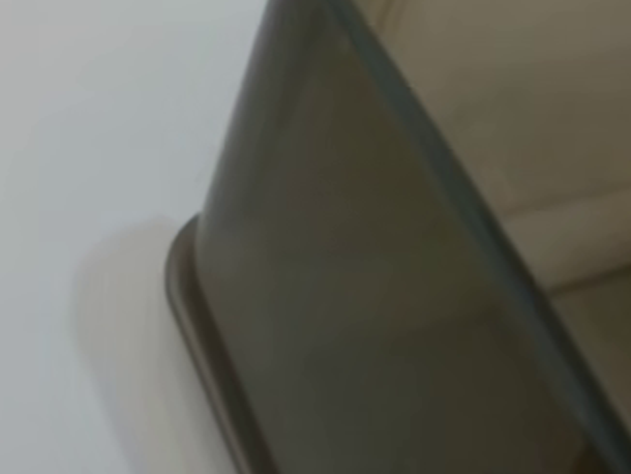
- Distance (the surface at (159, 225), the surface at (91, 440)): 43 mm.
- Distance (the surface at (0, 364), the surface at (18, 254)): 21 mm.
- Distance (the surface at (62, 353), the surface at (175, 440)): 24 mm.
- camera range to the surface at (0, 364): 197 mm.
- camera-to-surface at (18, 254) distance: 208 mm.
- camera range to the surface at (62, 353): 200 mm.
- the surface at (91, 440) depth estimate: 194 mm.
